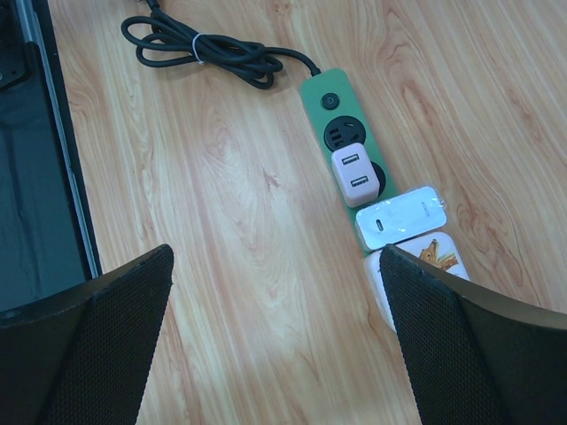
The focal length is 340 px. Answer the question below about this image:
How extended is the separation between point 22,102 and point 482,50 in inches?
20.35

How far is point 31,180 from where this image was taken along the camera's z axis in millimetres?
394

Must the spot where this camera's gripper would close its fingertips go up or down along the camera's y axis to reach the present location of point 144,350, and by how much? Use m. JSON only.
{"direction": "down", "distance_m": 0.029}

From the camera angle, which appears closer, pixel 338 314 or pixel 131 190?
pixel 338 314

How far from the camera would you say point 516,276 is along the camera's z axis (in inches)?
11.26

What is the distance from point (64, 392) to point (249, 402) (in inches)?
10.78

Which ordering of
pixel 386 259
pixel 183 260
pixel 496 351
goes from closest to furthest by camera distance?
pixel 496 351 < pixel 386 259 < pixel 183 260

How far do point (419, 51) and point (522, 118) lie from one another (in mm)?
112

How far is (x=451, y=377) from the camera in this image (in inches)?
3.60

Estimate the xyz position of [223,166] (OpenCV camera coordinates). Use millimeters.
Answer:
(-58, -46, 355)

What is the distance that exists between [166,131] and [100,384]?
323 mm

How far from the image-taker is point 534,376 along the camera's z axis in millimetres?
62

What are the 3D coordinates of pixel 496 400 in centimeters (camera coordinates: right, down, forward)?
(4.7, 4.1, 7.3)

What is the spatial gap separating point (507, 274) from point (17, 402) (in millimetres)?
330

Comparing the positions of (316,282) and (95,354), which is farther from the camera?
(316,282)

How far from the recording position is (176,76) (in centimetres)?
38.3

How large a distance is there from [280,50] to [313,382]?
324mm

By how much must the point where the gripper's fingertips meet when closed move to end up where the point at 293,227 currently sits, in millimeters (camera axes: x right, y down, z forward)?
(15, -4, 181)

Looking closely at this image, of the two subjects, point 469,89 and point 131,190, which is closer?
point 469,89

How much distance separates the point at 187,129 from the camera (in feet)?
1.213

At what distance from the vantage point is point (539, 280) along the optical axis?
282 millimetres

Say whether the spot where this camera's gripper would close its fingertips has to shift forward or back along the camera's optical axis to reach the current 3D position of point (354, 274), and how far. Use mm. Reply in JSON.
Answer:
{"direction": "forward", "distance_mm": 163}

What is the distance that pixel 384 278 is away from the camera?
0.494ft

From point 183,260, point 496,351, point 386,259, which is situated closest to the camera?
point 496,351

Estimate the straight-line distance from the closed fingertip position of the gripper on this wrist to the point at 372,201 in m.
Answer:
0.134

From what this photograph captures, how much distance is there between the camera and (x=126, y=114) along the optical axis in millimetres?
388

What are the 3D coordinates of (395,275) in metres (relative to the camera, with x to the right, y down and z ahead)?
(0.046, 0.026, 0.135)
